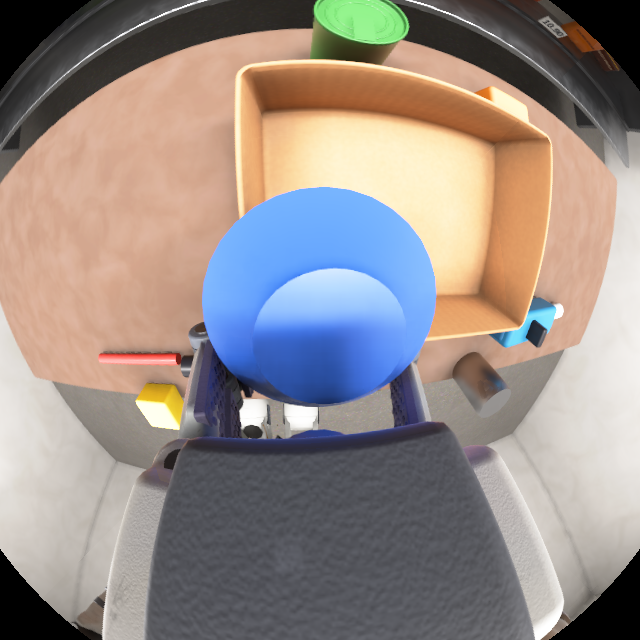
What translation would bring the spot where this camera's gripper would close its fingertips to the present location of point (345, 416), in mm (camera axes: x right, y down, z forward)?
(187, 675, 1438)

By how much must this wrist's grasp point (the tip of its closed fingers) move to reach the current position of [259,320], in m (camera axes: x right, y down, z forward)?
(-0.005, -0.005, -0.085)

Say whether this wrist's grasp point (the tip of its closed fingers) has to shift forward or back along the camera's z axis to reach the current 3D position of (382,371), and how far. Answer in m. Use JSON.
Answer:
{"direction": "back", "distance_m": 0.076}

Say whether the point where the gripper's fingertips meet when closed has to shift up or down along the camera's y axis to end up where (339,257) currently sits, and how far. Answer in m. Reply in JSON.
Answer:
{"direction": "up", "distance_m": 0.018}

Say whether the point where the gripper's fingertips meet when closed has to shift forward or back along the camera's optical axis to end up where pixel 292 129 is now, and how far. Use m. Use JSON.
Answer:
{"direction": "forward", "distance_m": 0.031}

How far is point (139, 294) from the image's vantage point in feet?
0.75

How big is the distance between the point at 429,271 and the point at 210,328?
0.212ft

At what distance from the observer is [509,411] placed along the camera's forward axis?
1953 millimetres

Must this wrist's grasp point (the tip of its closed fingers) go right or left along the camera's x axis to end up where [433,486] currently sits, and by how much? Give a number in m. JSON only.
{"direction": "right", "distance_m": 0.017}

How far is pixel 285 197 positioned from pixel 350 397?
0.172 feet

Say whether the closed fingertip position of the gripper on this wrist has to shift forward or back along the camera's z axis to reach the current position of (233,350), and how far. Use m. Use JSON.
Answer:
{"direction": "back", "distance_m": 0.071}

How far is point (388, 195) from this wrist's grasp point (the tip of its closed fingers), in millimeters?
159

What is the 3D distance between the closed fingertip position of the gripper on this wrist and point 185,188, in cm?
18.9

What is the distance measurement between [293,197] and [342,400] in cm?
5.2

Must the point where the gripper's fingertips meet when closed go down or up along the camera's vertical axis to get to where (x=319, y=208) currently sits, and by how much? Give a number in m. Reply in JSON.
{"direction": "up", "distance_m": 0.030}

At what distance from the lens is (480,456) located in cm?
3.5

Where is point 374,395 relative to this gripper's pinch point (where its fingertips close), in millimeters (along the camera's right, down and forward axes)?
(368, 495, 1356)

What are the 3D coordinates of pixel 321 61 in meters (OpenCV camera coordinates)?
(0.001, -0.150, 0.078)

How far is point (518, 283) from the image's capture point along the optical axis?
18.5 cm

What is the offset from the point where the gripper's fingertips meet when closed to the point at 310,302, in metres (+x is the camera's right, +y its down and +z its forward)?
(0.005, -0.008, -0.086)
